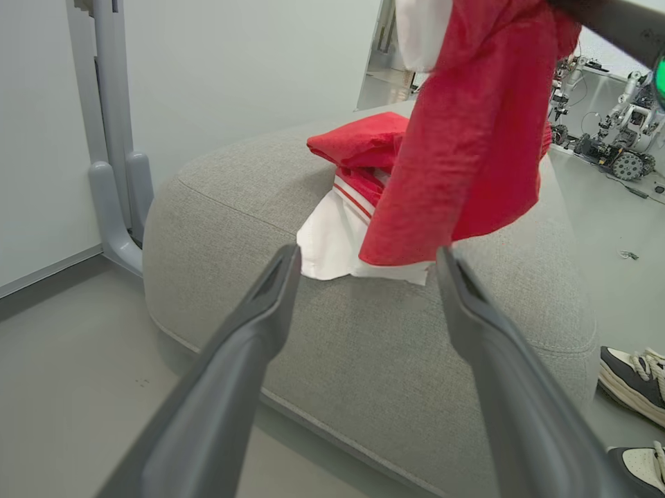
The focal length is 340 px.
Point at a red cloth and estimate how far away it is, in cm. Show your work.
Pixel: (460, 191)
Edge pixels: (411, 114), (538, 162)
Size in the image = sqrt((538 - 411)^2 + (162 - 114)^2) = 136 px
Physical size ≈ 8.4 cm
Depth = focal length * physical size / size in the image = 340 * 8.4 / 136 = 21.0 cm
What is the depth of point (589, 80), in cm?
326.0
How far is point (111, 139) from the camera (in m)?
0.566
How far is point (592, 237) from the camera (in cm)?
161.7
